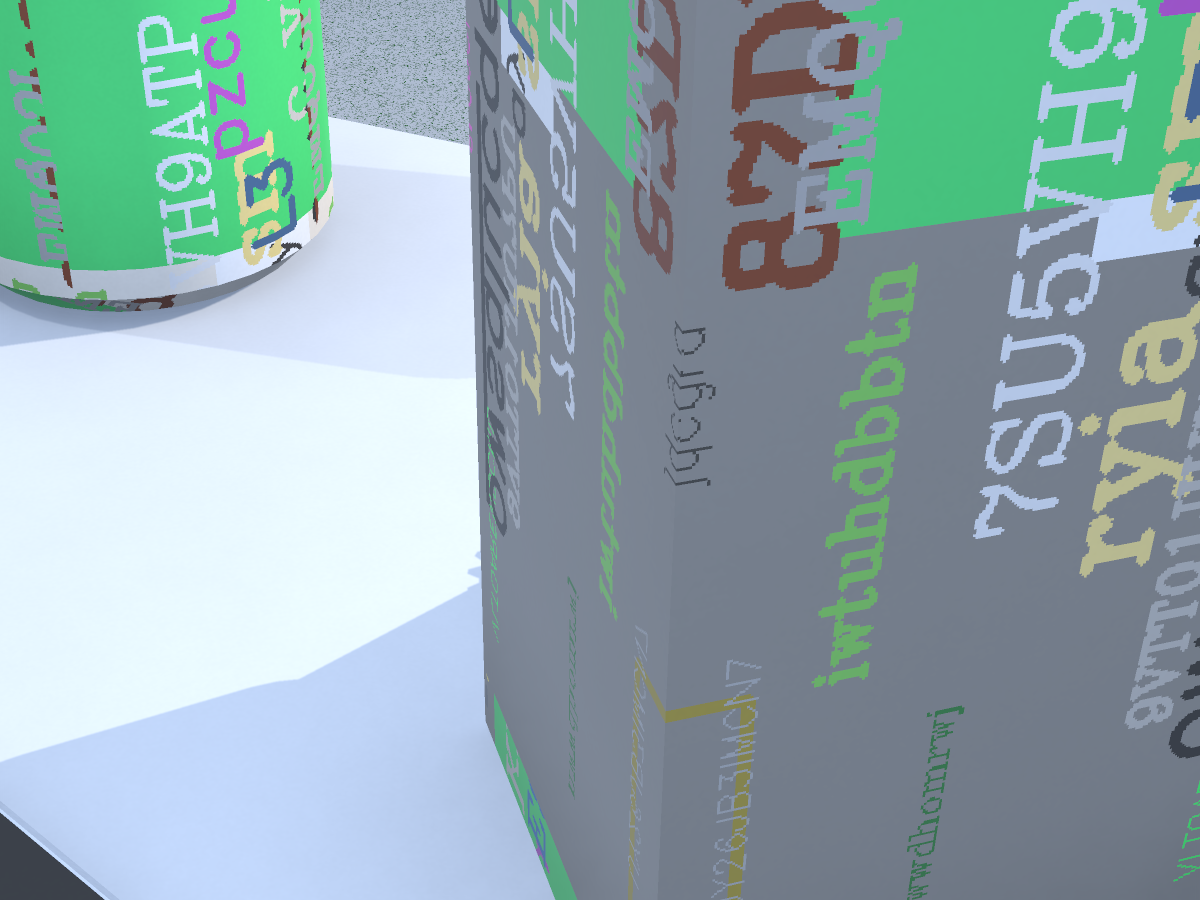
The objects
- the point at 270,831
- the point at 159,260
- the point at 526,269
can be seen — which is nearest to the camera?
the point at 526,269

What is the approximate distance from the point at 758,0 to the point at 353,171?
28.4 centimetres

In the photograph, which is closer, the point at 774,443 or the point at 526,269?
the point at 774,443

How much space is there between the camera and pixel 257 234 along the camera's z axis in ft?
1.176

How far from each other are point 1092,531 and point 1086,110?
1.77 inches

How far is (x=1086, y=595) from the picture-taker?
7.24 inches

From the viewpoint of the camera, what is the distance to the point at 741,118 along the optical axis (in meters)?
0.143

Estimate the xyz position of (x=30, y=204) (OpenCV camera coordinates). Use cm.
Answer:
(-10.3, -4.5, 34.3)

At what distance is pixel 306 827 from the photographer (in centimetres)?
25.0

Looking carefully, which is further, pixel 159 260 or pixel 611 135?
pixel 159 260

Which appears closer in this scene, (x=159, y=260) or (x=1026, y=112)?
(x=1026, y=112)

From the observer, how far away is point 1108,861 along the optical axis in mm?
209

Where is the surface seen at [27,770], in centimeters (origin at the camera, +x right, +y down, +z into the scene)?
(-7.8, 4.4, 25.8)

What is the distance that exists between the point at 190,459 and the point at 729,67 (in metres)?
0.199

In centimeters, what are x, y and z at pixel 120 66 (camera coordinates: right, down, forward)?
(-8.3, -6.7, 32.8)

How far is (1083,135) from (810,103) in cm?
2.5

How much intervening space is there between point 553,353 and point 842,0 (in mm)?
63

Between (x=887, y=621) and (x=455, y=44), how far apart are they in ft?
9.241

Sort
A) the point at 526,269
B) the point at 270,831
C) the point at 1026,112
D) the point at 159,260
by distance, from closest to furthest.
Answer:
the point at 1026,112 → the point at 526,269 → the point at 270,831 → the point at 159,260

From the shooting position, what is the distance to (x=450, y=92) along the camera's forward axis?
108.58 inches

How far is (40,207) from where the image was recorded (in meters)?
0.343

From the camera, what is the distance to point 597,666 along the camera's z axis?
0.648ft

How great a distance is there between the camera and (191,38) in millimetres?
330
